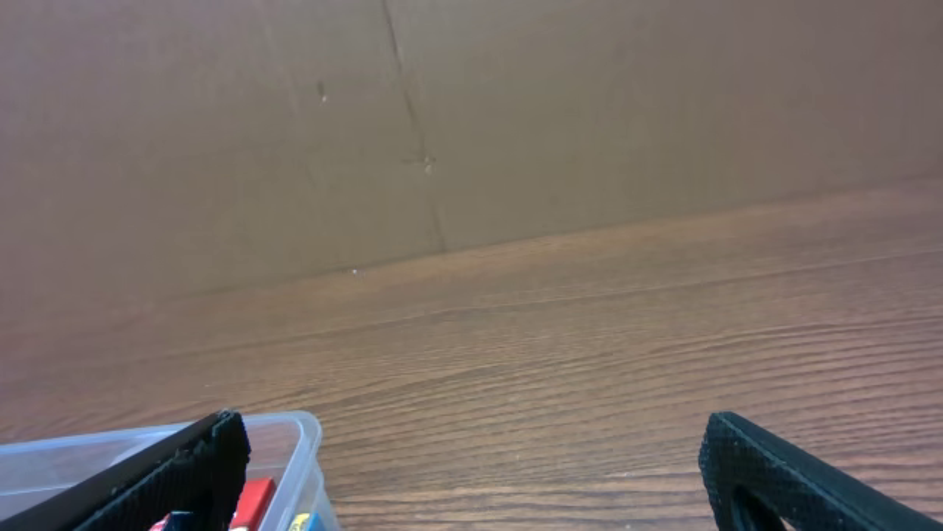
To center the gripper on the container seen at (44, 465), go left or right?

left

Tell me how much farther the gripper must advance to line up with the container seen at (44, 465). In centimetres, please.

12.8

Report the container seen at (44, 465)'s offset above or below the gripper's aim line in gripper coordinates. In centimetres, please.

14.9 down

